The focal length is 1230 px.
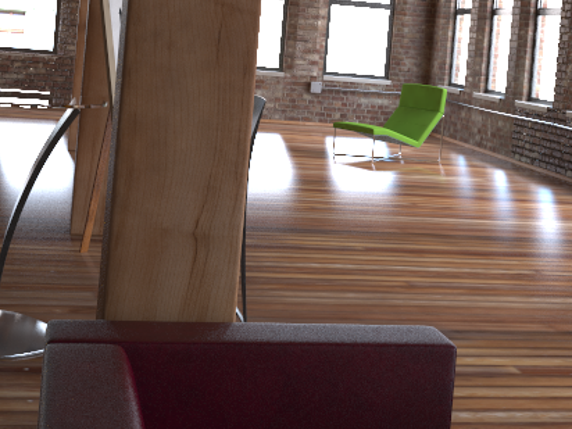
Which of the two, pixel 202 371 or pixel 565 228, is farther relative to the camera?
pixel 565 228

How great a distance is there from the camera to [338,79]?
657 inches

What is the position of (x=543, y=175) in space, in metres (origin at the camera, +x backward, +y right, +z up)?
(-12.37, 2.61, 0.38)

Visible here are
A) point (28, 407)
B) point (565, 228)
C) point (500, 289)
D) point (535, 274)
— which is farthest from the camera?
point (565, 228)

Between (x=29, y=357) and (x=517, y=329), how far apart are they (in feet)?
7.02

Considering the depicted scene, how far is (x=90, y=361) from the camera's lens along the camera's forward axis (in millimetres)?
2415

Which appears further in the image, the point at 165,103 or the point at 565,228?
the point at 565,228

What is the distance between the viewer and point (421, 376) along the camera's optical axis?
270 cm

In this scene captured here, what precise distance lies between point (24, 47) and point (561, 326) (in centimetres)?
1170

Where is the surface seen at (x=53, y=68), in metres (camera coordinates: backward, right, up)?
(-16.03, -2.96, 1.87)

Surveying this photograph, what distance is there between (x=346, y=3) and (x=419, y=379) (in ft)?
47.1

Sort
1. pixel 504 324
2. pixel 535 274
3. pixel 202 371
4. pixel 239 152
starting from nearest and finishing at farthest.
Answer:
pixel 202 371, pixel 239 152, pixel 504 324, pixel 535 274

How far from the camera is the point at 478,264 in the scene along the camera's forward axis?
7.10 m

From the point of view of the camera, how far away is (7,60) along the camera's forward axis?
1592 centimetres

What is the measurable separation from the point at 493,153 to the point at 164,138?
38.5ft

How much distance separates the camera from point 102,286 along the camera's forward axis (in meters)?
2.89

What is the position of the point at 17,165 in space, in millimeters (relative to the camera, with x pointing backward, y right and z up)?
(-10062, -2112, 401)

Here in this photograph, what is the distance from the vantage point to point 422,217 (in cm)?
882

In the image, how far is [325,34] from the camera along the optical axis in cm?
1664

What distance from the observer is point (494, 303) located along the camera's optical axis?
607 centimetres

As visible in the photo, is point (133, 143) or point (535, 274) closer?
point (133, 143)

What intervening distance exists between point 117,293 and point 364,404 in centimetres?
59

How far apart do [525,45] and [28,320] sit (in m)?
9.62
